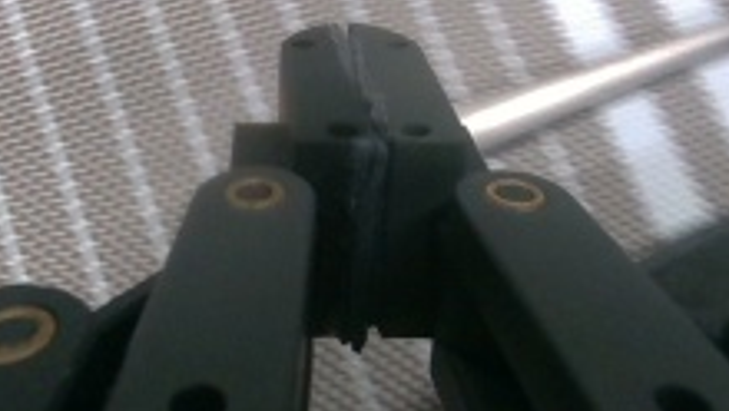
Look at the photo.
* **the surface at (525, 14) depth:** 146 millimeters
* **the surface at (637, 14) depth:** 150 millimeters
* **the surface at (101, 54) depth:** 132 millimeters
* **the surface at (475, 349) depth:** 85 millimeters
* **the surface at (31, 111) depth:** 128 millimeters
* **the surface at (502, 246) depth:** 74 millimeters
